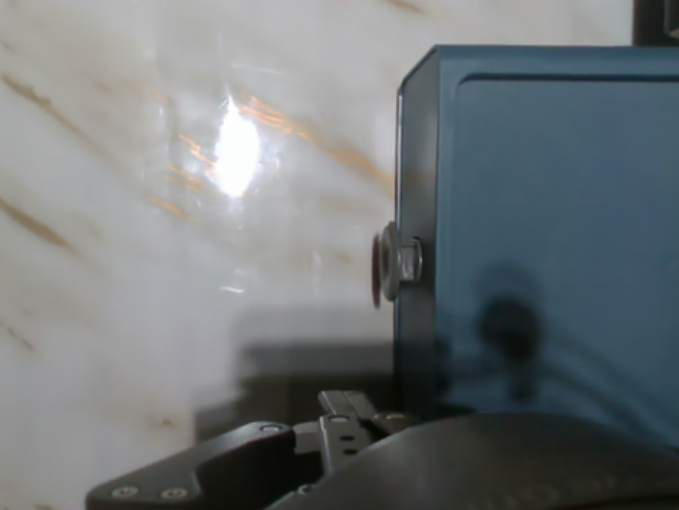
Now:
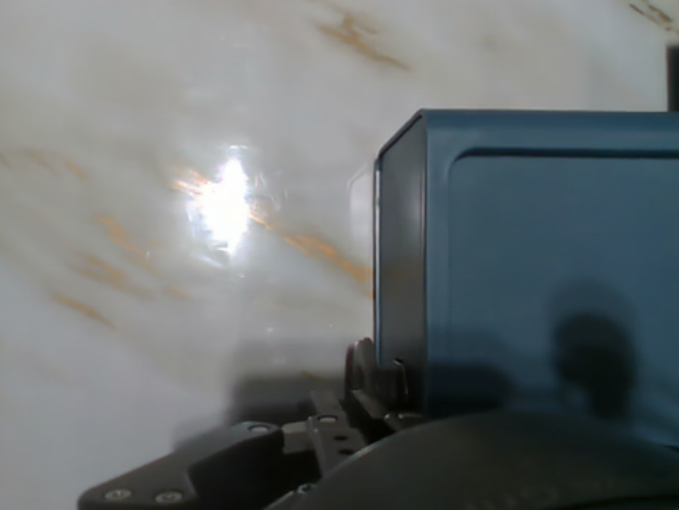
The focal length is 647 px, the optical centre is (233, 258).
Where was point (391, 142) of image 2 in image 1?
[411, 72]
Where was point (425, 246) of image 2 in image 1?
[436, 146]
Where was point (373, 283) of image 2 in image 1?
[394, 185]
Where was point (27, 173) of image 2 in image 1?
[124, 100]
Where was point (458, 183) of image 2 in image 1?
[461, 100]
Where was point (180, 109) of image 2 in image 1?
[242, 48]
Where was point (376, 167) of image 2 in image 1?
[399, 92]
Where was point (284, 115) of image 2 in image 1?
[325, 52]
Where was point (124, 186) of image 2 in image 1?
[199, 109]
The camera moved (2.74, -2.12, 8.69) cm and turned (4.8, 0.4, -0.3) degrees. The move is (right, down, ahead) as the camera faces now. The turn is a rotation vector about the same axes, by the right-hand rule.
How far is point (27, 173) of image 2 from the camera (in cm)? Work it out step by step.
In image 1: (124, 100)
Lens distortion: small
With the camera's turn undone = (124, 100) rotated by (-4.8, -0.4, 0.3) degrees = (122, 156)
Parallax in x = 122 - 27 = 95 px
Pixels from centre = 122 - 233 = -111 px
Depth = (focal length * move right - pixels from centre * move ahead) / parallax = (647 * 2.74 - (-111) * 8.69) / 95 = (1772.78 - (-964.59)) / 95 = 2737.37 / 95 = 28.8 cm
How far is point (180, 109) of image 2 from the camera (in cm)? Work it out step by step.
In image 1: (242, 48)
Lens distortion: small
With the camera's turn undone = (242, 48) rotated by (-4.8, -0.4, 0.3) degrees = (238, 107)
Parallax in x = 238 - 180 = 58 px
Pixels from centre = 238 - 233 = 5 px
Depth = (focal length * move right - pixels from centre * move ahead) / parallax = (647 * 2.74 - 5 * 8.69) / 58 = (1772.78 - 43.45) / 58 = 1729.33 / 58 = 29.8 cm
